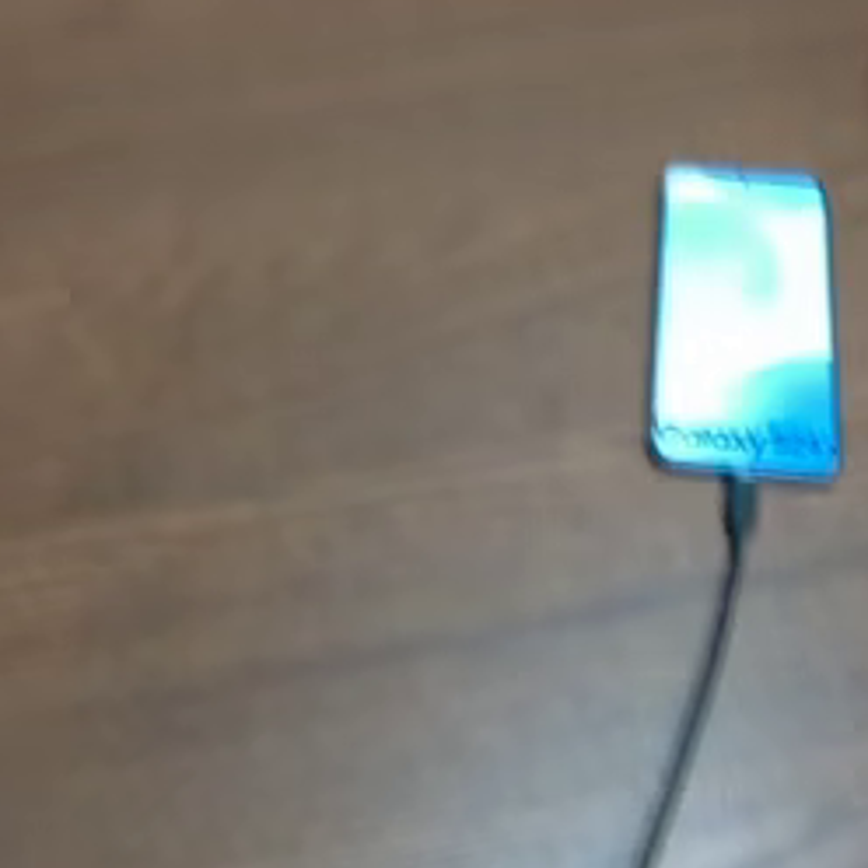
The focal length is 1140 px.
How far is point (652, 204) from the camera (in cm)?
52.7
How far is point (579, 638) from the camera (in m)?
0.411
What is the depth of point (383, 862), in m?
0.368
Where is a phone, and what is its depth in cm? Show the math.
Location: (747, 288)
Edges: (656, 323), (831, 323)
Size in the image = 831 - 656 = 175 px
Real size ≈ 7.4 cm
Depth = focal length * real size / size in the image = 1140 * 7.4 / 175 = 48.2 cm
